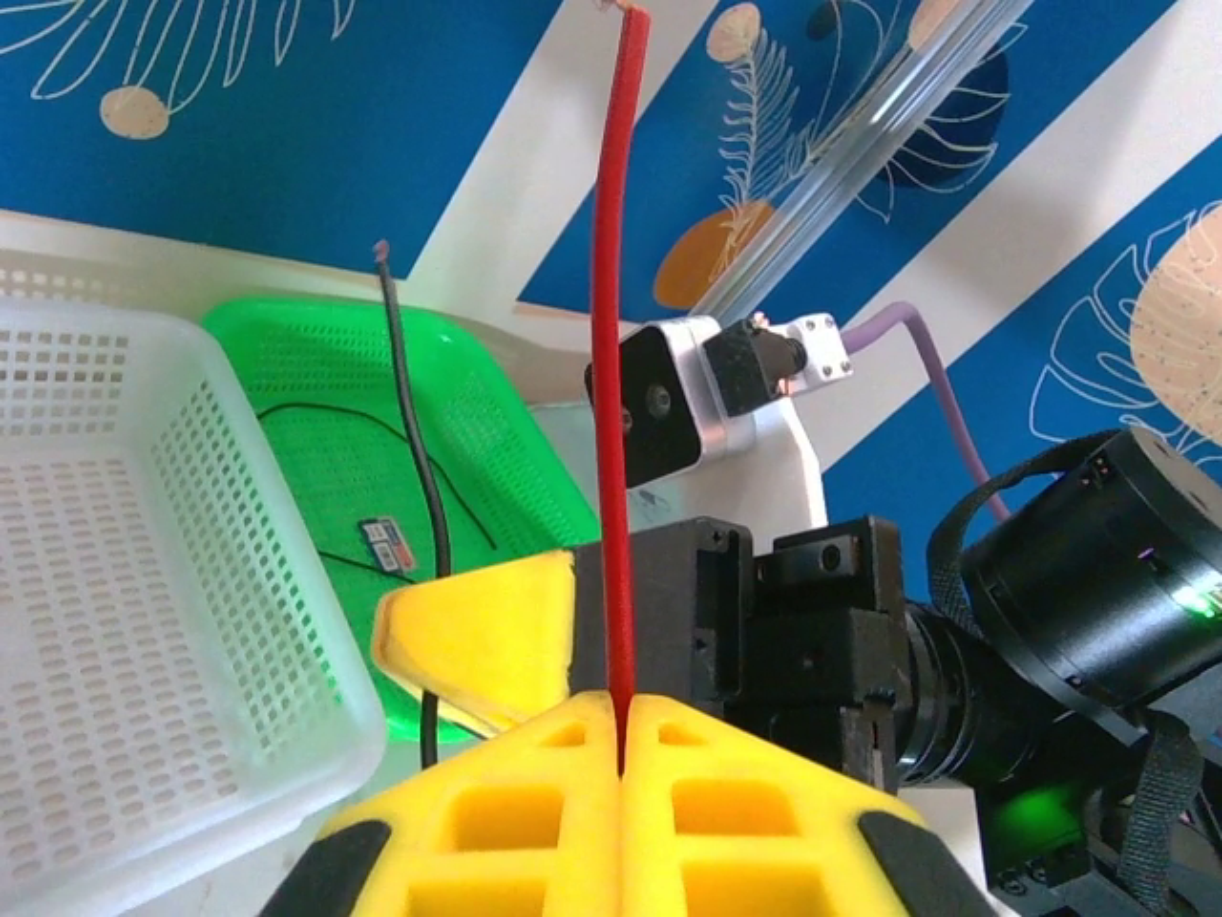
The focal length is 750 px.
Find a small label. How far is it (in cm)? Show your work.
Position in the image: (384, 535)
Endpoints: (374, 519), (401, 572)
Apparent size = sqrt((401 - 374)^2 + (572 - 519)^2) = 59 px
Physical size ≈ 5.1 cm
Distance from the camera = focal length * physical size / apparent size = 750 * 5.1 / 59 = 64.8 cm
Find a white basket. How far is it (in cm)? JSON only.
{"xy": [188, 702], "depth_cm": 45.5}
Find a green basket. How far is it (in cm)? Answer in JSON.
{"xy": [316, 354], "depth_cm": 64.4}
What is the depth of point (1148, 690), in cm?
18.5
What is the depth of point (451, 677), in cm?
14.2
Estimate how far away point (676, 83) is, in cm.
62.5
